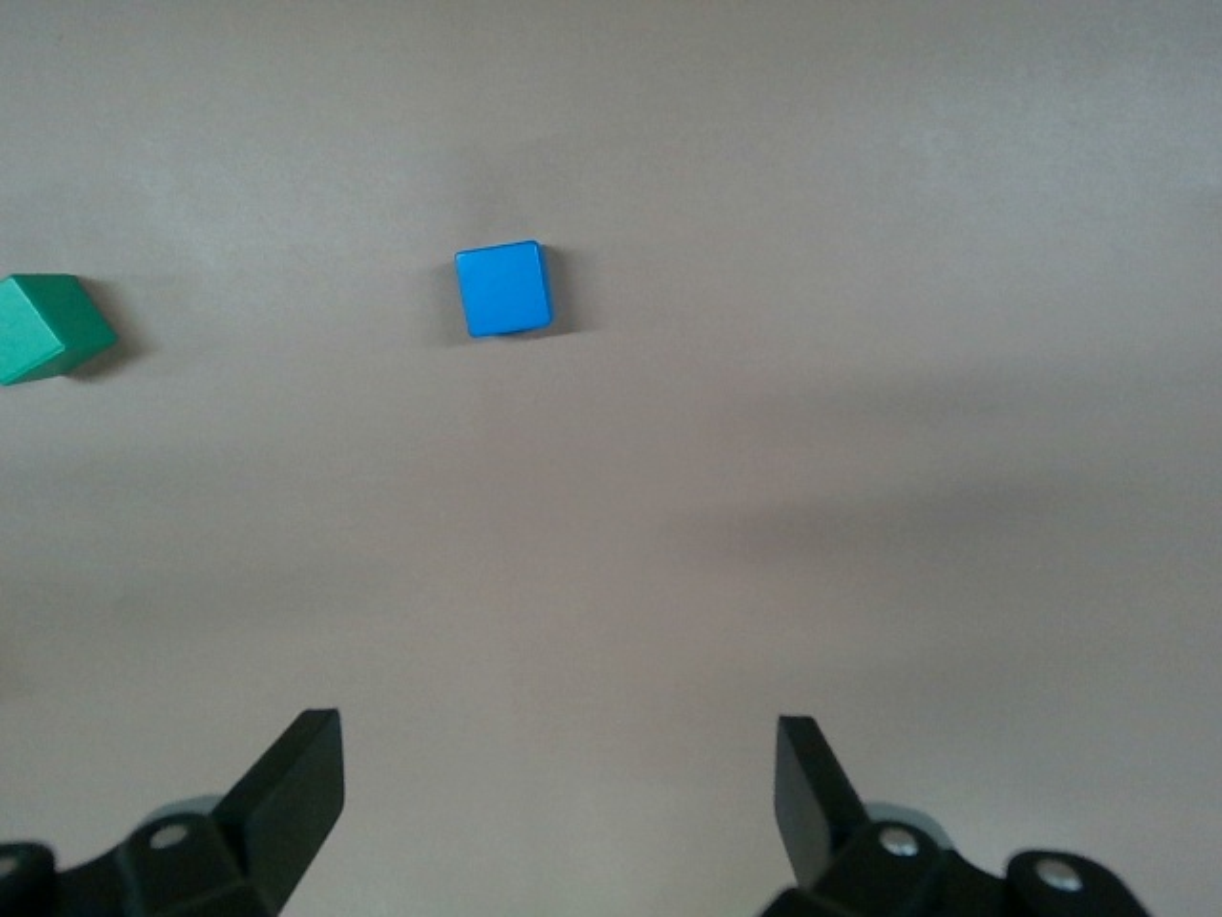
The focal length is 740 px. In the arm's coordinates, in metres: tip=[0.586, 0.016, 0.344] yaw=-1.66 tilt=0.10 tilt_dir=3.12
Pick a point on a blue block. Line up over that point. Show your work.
Blue block: at (506, 287)
Spot straight below the gripper: (590, 441)
Error right in the image ≈ -0.046 m
Error up in the image ≈ 0.100 m
Image right, in the arm's axes = (cos(yaw), sin(yaw)) = (cos(-1.66), sin(-1.66)) = (-0.089, -0.996)
Image up, in the arm's axes = (-sin(yaw), cos(yaw)) = (0.996, -0.089)
Move = error right × image right + error up × image up = -0.046 × (-0.089, -0.996) + 0.100 × (0.996, -0.089) = (0.104, 0.037) m
New position = tip + move = (0.586, 0.016) + (0.104, 0.037) = (0.690, 0.053) m
Length of the move = √(0.104² + 0.037²) = 0.110 m
Lined up already (within 0.02 m)? 0.110 ≥ 0.02, so no
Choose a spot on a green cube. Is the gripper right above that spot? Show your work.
Green cube: at (54, 323)
Spot straight below the gripper: (590, 441)
Error right in the image ≈ -0.311 m
Error up in the image ≈ 0.085 m
Image right, in the arm's axes = (cos(yaw), sin(yaw)) = (cos(-1.66), sin(-1.66)) = (-0.089, -0.996)
Image up, in the arm's axes = (-sin(yaw), cos(yaw)) = (0.996, -0.089)
Move = error right × image right + error up × image up = -0.311 × (-0.089, -0.996) + 0.085 × (0.996, -0.089) = (0.112, 0.302) m
New position = tip + move = (0.586, 0.016) + (0.112, 0.302) = (0.698, 0.318) m
Length of the move = √(0.112² + 0.302²) = 0.322 m
Lined up (within 0.02 m)? 0.322 ≥ 0.02, so no
